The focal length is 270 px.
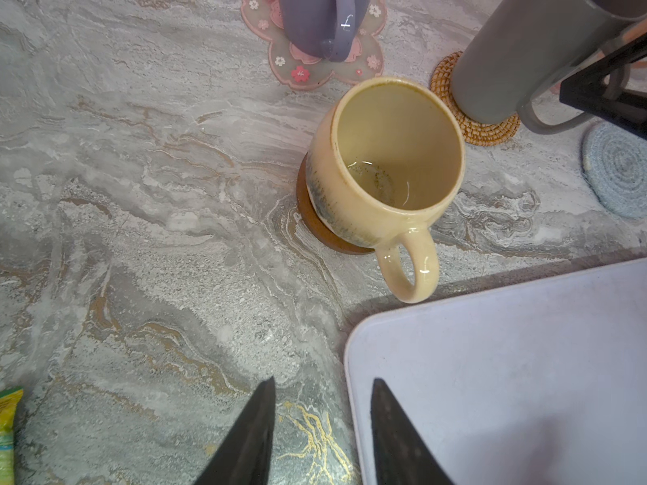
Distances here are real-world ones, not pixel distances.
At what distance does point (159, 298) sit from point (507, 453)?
309 millimetres

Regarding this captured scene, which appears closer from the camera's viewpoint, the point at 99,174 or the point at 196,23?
the point at 99,174

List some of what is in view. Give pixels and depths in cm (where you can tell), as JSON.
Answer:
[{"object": "woven rattan coaster", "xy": [444, 88], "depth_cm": 28.9}, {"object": "brown wooden coaster", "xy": [316, 226]}]

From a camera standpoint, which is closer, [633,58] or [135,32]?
[633,58]

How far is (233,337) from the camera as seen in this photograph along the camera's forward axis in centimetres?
21.5

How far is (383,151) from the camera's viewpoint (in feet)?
0.743

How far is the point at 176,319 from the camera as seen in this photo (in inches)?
8.30

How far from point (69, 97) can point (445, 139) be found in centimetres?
30.3

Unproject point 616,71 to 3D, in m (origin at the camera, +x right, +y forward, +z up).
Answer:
(0.196, 0.179, 0.107)

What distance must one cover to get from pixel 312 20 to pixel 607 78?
22.7 centimetres

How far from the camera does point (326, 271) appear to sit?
23.8 cm

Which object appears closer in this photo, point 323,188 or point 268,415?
point 268,415

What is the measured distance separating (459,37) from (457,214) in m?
0.203

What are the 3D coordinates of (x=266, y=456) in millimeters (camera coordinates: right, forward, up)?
(-18, 86, -63)

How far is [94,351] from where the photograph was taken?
19.9cm

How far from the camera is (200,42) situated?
0.257 m

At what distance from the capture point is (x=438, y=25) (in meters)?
0.311

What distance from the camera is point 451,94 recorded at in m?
0.288
